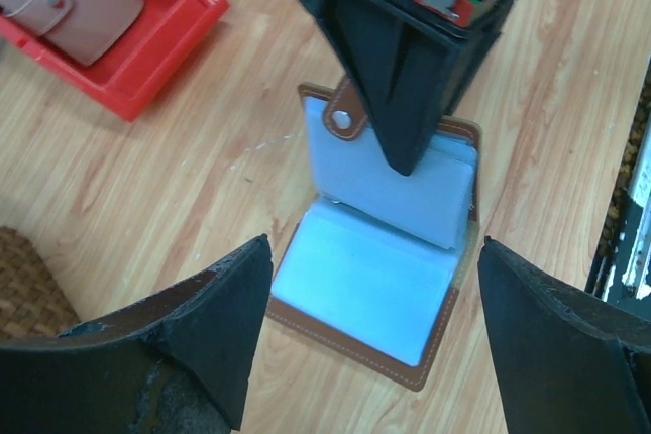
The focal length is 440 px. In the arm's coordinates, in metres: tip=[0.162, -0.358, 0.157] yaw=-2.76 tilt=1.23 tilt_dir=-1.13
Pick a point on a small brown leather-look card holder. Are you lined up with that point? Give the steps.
Small brown leather-look card holder: at (373, 266)
Going straight down, the gripper lands at: (403, 281)
Error right in the picture ≈ -0.016 m
Error up in the picture ≈ 0.008 m
Picture right, in the arm's axes = (cos(yaw), sin(yaw)) = (cos(-2.76), sin(-2.76)) = (-0.928, -0.372)
Picture up, in the arm's axes = (-sin(yaw), cos(yaw)) = (0.372, -0.928)
Move = error right * picture right + error up * picture up = -0.016 * (-0.928, -0.372) + 0.008 * (0.372, -0.928) = (0.018, -0.001) m
New position = tip + move = (0.162, -0.358) + (0.018, -0.001) = (0.180, -0.359) m
Distance to move = sqrt(0.018^2 + (-0.001)^2) = 0.018 m
Lined up (within 0.02 m)? 0.018 < 0.02, so yes
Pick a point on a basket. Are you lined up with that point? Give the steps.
Basket: at (5, 297)
Going straight down, the gripper lands at: (403, 281)
Error right in the picture ≈ -0.244 m
Error up in the picture ≈ -0.007 m
Picture right, in the arm's axes = (cos(yaw), sin(yaw)) = (cos(-2.76), sin(-2.76)) = (-0.928, -0.372)
Picture up, in the arm's axes = (-sin(yaw), cos(yaw)) = (0.372, -0.928)
Move = error right * picture right + error up * picture up = -0.244 * (-0.928, -0.372) + (-0.007) * (0.372, -0.928) = (0.224, 0.097) m
New position = tip + move = (0.162, -0.358) + (0.224, 0.097) = (0.386, -0.261) m
Distance to move = sqrt(0.224^2 + 0.097^2) = 0.244 m
Lined up (within 0.02 m)? 0.244 >= 0.02, so no
